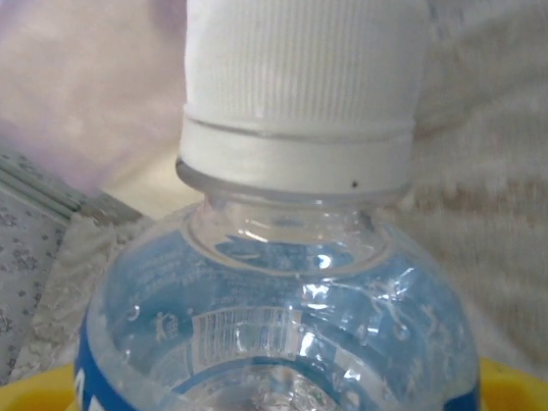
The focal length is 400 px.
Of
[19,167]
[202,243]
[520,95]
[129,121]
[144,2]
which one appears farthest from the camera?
[19,167]

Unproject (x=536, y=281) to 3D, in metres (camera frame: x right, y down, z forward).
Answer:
(0.181, 0.053, 0.277)

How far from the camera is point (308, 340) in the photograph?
2.83 inches

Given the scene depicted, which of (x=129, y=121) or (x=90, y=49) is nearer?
(x=90, y=49)

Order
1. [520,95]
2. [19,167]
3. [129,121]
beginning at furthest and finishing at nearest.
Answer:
[19,167], [520,95], [129,121]

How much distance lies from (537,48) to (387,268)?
0.402 meters

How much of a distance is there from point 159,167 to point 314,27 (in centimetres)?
17.8

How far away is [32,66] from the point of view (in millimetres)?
171

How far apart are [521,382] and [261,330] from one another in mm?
45

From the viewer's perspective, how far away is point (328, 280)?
78 mm

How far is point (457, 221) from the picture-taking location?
331 millimetres

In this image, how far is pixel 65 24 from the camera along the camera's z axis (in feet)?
0.536

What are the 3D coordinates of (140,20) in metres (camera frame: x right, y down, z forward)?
(-0.058, -0.080, 0.171)

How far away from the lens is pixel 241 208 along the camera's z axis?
8.1 cm

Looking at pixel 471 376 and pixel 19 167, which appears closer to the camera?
pixel 471 376

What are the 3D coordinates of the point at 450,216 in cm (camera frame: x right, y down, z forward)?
(14.8, 1.0, 33.7)

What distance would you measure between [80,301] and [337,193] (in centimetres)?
60.8

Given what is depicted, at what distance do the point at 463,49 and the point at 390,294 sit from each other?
43.2 cm

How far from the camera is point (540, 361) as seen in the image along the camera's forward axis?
0.253m

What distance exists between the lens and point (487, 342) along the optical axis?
0.274 metres

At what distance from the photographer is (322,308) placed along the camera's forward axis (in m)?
0.075
